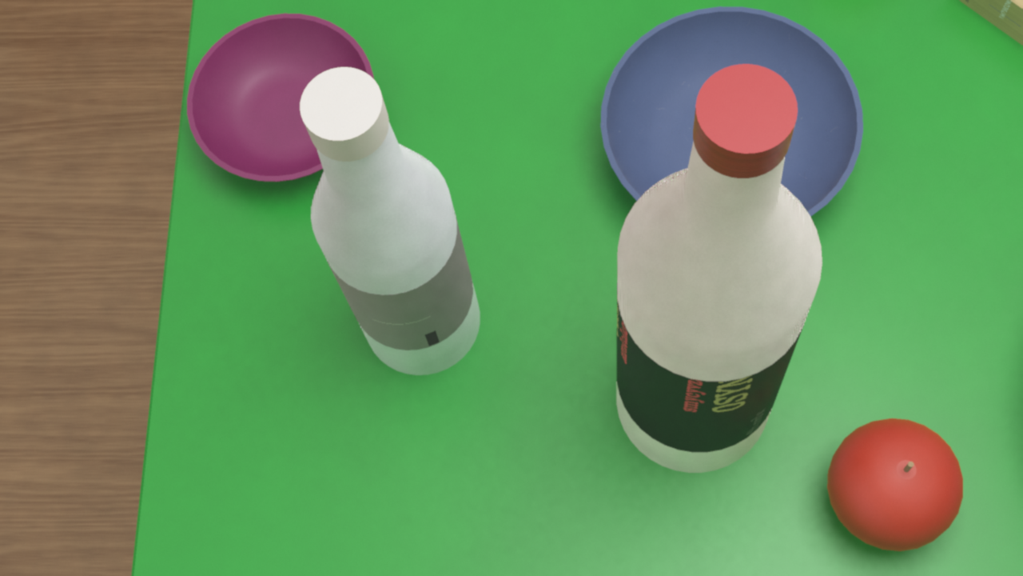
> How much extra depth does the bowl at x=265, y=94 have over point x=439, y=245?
My estimate is 0.185 m.
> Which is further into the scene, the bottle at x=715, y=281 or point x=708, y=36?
Point x=708, y=36 is further away.
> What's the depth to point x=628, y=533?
Somewhere near 0.672 m.
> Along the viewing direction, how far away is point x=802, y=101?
I'd say 0.739 m.
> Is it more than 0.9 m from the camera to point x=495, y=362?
No.
